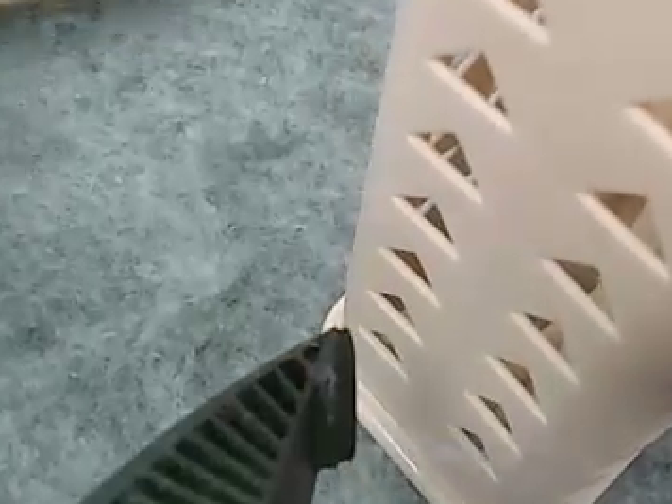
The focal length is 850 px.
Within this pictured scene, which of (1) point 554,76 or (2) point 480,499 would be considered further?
(2) point 480,499

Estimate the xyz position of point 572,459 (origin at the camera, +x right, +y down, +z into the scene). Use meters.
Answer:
(0.040, 0.035, 0.145)

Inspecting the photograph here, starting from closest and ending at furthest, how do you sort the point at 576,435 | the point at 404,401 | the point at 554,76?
the point at 554,76 → the point at 576,435 → the point at 404,401

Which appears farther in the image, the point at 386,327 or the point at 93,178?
the point at 93,178

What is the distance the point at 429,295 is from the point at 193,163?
0.289 ft

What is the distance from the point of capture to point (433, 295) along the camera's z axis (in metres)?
0.145

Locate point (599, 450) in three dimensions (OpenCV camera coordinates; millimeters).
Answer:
(43, 32, 140)

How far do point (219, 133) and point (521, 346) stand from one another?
0.112m

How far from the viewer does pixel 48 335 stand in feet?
0.607

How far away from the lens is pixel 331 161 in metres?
0.217

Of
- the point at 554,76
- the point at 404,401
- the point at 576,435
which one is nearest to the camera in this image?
the point at 554,76

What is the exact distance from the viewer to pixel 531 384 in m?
0.139

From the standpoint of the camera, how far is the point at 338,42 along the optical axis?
23.9cm

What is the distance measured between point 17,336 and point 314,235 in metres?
0.067

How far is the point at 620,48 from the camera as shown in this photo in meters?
0.088

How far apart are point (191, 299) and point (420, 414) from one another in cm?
5.7

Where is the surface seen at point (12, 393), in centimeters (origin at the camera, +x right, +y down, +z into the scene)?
(-6.4, 2.8, 17.8)

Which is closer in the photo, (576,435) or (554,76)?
(554,76)

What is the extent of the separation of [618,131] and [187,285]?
12.1cm

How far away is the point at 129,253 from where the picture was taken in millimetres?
197

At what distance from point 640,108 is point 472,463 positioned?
0.093m

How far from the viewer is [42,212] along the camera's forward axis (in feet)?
0.656

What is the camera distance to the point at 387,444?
0.593ft
